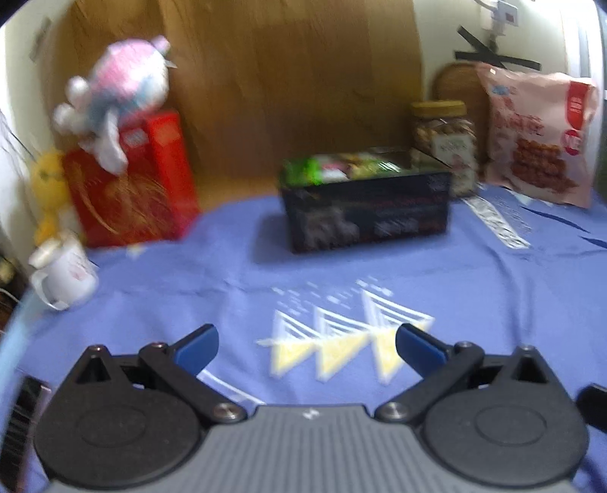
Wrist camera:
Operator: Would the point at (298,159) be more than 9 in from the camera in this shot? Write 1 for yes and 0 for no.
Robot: 1
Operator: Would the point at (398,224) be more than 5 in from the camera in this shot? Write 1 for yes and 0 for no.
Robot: 1
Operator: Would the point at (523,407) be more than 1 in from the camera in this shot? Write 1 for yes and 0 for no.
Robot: 1
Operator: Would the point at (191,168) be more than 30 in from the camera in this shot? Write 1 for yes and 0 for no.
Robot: 0
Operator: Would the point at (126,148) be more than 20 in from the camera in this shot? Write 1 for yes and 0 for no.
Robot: 0
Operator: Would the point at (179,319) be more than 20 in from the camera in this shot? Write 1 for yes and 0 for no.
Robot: 0
